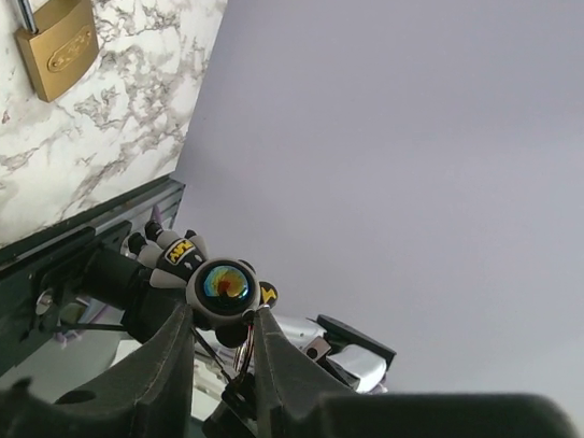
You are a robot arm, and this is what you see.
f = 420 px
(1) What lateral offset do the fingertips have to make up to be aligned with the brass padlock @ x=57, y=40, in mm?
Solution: 115 millimeters to the left
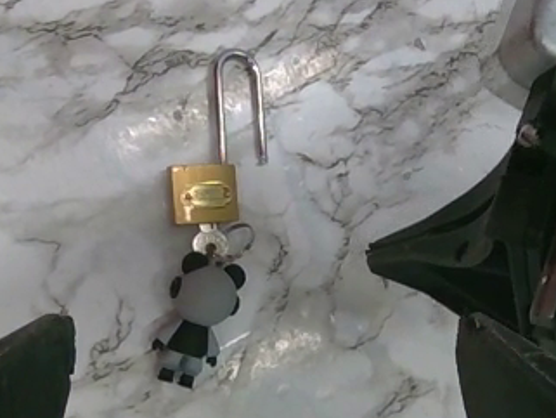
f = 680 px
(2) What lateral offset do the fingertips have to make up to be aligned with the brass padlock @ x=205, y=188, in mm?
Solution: 32 millimeters to the left
